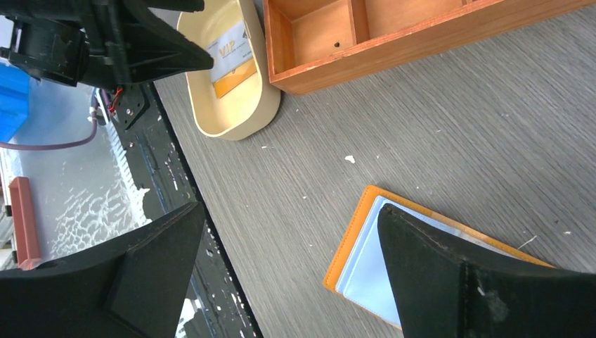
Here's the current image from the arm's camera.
Query: Compute the depth of the surface at (136,200) in camera coordinates. I need it in cm.
Result: 46.7 cm
Query: Compute the depth of the surface at (379,232) in camera coordinates. I need it in cm.
Result: 14.8 cm
Query: Compute the depth of the surface at (52,77) in camera coordinates. I need it in cm.
Result: 41.4 cm
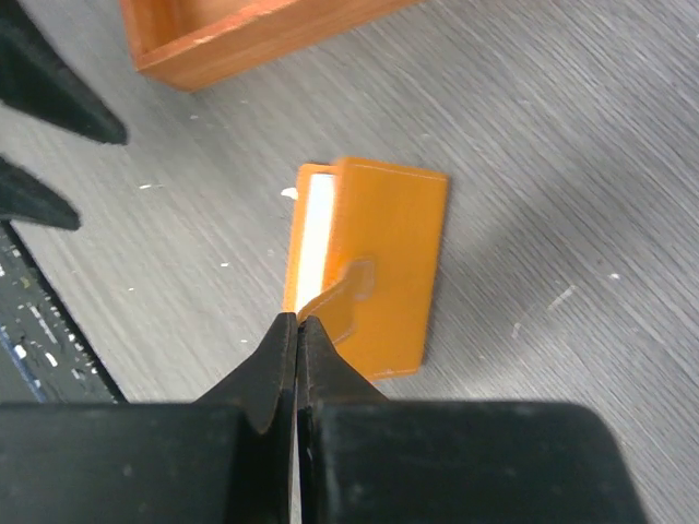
Query: Compute the depth of the surface at (477,396) in camera coordinates. I need it in cm.
Result: 25.5 cm
Query: Compute the depth of the surface at (384,86) in camera coordinates. I need it in cm.
Result: 25.6 cm
Query: Compute the depth of the surface at (284,116) in camera coordinates. I need it in cm.
Result: 27.4 cm
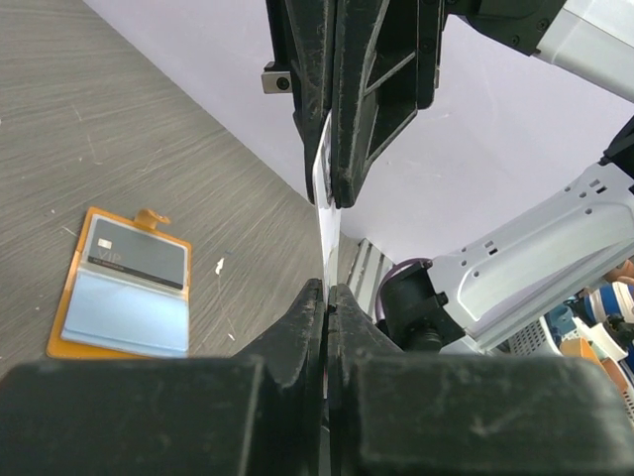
Query: Compute the depth of the surface at (169,265) in camera coordinates. I need it in cm.
Result: 41.5 cm
Query: Compute the depth of the surface at (51,149) in camera coordinates. I need it in cm.
Result: 42.9 cm
Query: Compute the depth of the surface at (171,259) in camera coordinates. I need it in cm.
Result: 42.1 cm
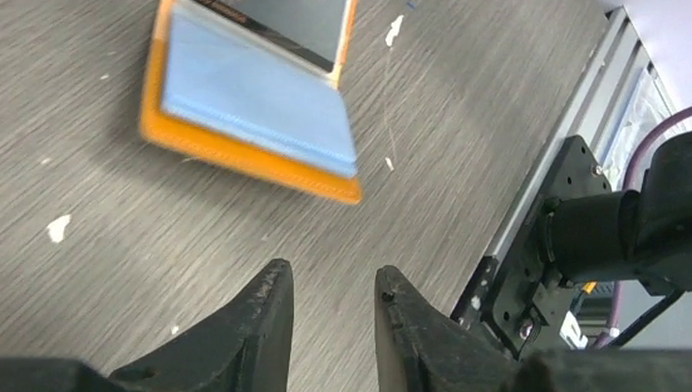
Query: Compute the depth of the surface at (286,145) in camera coordinates. I need it in cm.
Result: 23.8 cm
Query: Compute the depth of the surface at (50,119) in camera coordinates. I need it in cm.
Result: 21.5 cm
Query: Compute the depth of the surface at (248,212) in camera coordinates. I need it in cm.
Result: 26.3 cm
